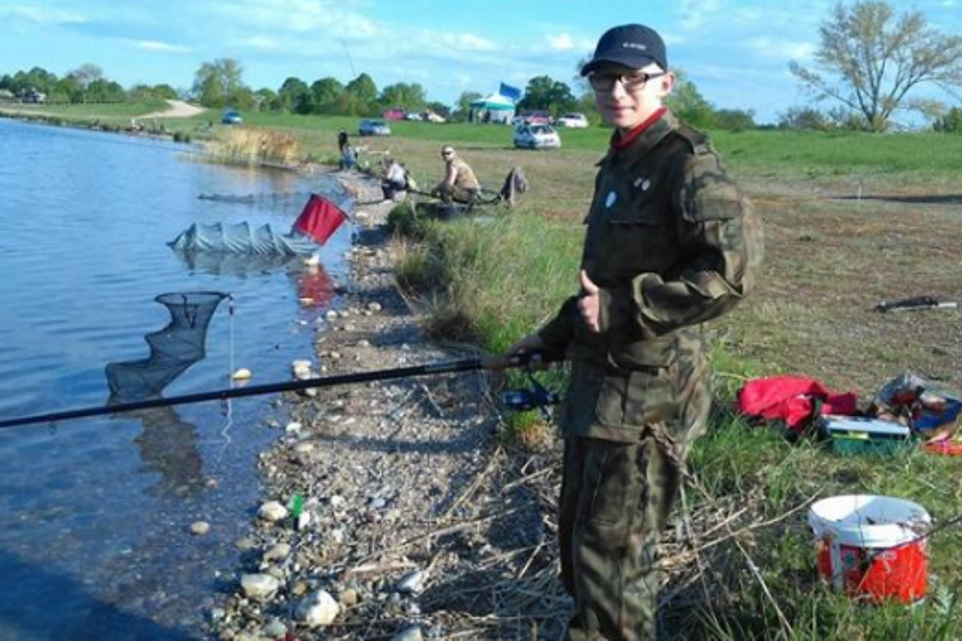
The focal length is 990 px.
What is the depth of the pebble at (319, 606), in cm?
462.5
